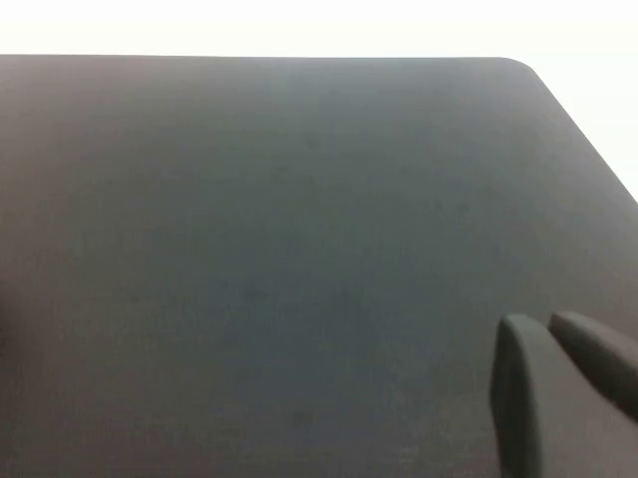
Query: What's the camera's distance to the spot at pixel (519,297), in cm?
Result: 32.1cm
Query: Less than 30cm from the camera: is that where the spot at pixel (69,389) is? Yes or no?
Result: yes
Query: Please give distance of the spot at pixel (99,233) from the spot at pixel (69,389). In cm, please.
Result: 10.2cm
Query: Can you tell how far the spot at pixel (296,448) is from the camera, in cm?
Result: 24.4cm
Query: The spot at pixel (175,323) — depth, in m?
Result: 0.288m
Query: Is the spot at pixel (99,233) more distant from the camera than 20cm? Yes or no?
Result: yes
